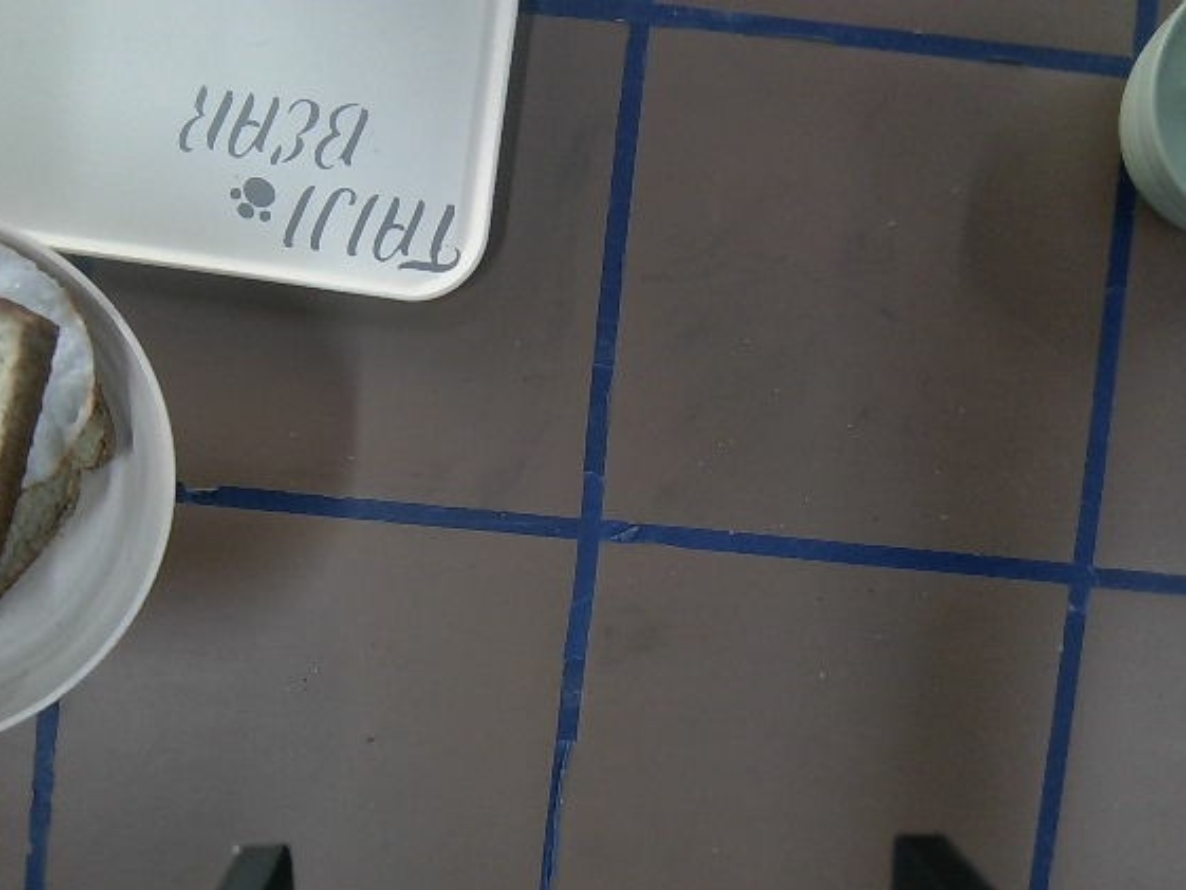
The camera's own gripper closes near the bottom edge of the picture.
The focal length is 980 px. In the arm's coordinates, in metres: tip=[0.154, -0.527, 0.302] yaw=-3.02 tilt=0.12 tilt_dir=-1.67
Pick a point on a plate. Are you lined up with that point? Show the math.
Plate: pixel (70, 607)
Spot straight below the gripper: (526, 632)
Error right in the image ≈ -0.191 m
Error up in the image ≈ 0.021 m
Image right, in the arm's axes = (cos(yaw), sin(yaw)) = (cos(-3.02), sin(-3.02)) = (-0.993, -0.121)
Image up, in the arm's axes = (-sin(yaw), cos(yaw)) = (0.121, -0.993)
Move = error right × image right + error up × image up = -0.191 × (-0.993, -0.121) + 0.021 × (0.121, -0.993) = (0.192, 0.002) m
New position = tip + move = (0.154, -0.527) + (0.192, 0.002) = (0.346, -0.525) m
Length of the move = √(0.192² + 0.002²) = 0.192 m
Lined up (within 0.02 m)? 0.192 ≥ 0.02, so no
